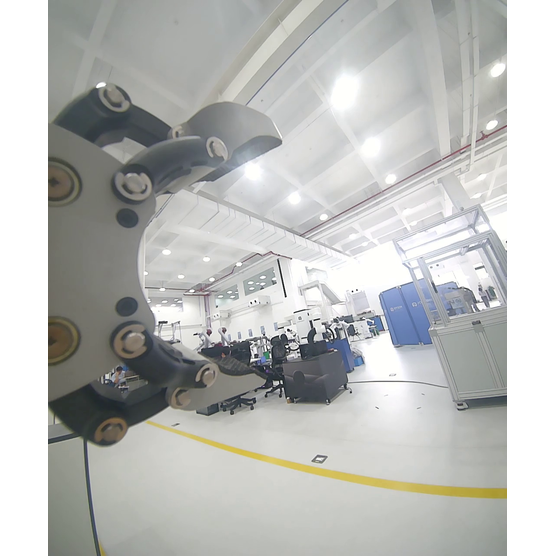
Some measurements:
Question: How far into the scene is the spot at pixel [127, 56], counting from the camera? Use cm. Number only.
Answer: 211

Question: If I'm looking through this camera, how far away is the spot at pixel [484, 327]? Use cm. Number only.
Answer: 163

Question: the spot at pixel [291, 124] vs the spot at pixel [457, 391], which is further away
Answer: spot at pixel [291, 124]

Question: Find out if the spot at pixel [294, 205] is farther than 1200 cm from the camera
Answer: no

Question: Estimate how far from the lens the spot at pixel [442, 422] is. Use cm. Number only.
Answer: 154

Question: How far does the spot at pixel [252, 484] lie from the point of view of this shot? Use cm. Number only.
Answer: 132

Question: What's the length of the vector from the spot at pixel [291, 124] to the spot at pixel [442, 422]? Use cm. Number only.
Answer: 451

